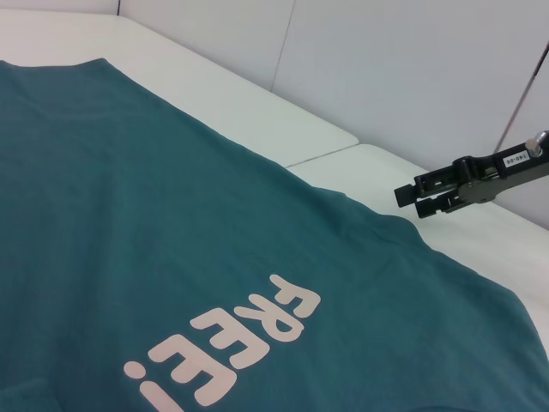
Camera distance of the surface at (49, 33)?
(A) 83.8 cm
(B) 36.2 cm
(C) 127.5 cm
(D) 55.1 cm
(A) 83.8 cm
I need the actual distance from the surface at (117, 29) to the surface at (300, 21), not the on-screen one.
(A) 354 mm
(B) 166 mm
(A) 354 mm
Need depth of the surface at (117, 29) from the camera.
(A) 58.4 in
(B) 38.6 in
(B) 38.6 in
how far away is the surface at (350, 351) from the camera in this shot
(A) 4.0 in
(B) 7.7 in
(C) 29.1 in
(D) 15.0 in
(D) 15.0 in
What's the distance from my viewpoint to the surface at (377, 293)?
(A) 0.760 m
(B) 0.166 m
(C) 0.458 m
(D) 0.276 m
(C) 0.458 m
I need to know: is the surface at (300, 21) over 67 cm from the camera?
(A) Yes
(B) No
(A) Yes
